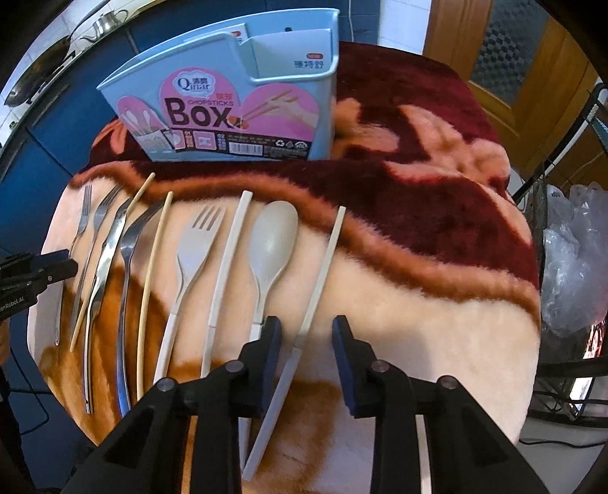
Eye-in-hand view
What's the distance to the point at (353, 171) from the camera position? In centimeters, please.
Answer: about 15.0 cm
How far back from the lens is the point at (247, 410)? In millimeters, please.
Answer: about 61 mm
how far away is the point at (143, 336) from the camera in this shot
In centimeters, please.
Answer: about 12.2 cm
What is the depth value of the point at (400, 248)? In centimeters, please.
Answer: about 13.1 cm
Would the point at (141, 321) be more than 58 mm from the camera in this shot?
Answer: yes
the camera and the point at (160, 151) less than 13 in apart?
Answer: yes
